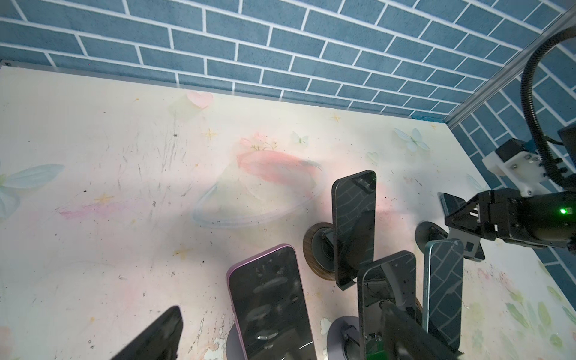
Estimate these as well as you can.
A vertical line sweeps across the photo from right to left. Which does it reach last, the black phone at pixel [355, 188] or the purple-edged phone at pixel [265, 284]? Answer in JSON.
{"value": "the purple-edged phone"}

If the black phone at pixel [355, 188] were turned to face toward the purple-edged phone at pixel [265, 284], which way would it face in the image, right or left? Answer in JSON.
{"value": "left"}

